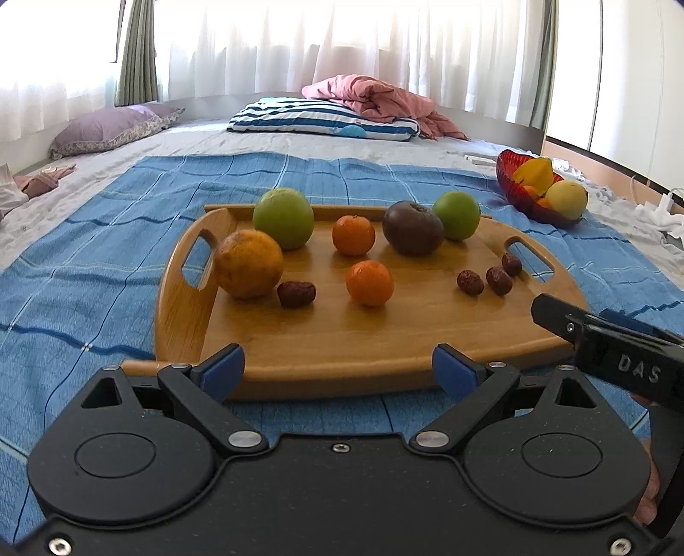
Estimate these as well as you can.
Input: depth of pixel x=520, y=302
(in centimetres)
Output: Approx. 26.8 cm.
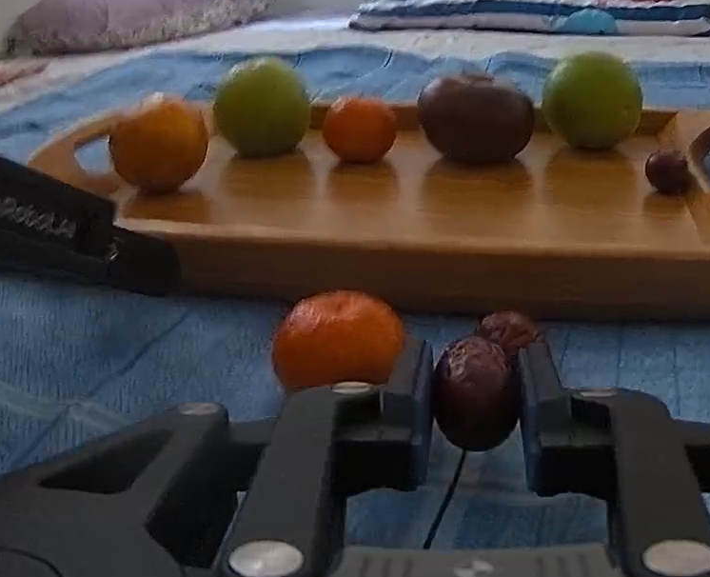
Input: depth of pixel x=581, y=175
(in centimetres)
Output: Approx. 35.2 cm.
